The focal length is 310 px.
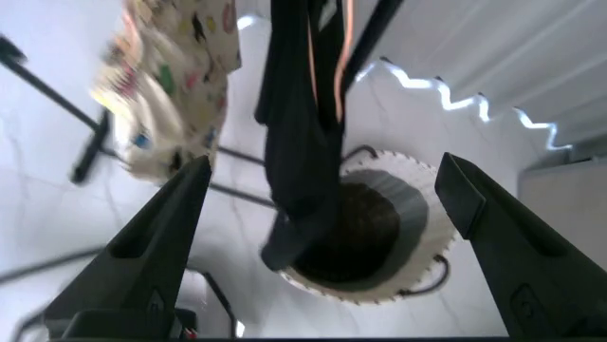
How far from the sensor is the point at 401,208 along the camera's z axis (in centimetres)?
105.4

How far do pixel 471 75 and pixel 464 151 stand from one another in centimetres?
32.9

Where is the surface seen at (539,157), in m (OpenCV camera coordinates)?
(1.097, -0.058, 1.386)

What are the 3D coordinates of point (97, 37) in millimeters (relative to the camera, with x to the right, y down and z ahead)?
(-796, -520, 1198)

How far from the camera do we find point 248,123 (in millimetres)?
1222

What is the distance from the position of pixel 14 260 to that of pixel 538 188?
77.09 inches

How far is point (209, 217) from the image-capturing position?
3.700 feet

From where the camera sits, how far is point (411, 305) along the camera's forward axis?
1.15 meters

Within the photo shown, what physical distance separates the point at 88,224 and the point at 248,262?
1.873 feet

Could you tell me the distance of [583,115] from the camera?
4.115 feet

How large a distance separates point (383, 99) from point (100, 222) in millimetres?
1194

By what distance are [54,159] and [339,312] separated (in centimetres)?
115.6

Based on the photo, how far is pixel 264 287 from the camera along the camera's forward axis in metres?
1.10

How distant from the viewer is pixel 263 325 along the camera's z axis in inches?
42.02

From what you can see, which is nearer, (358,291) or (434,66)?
(358,291)

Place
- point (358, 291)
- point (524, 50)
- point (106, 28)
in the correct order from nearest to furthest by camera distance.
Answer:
point (358, 291), point (524, 50), point (106, 28)

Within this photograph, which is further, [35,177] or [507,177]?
[507,177]

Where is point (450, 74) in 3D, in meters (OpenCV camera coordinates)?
(0.624, -0.396, 1.267)

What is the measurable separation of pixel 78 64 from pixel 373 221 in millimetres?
1267

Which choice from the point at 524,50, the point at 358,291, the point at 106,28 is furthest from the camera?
the point at 106,28

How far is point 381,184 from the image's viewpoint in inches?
39.72

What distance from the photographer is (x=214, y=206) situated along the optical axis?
1.14 metres

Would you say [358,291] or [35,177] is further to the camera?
[35,177]
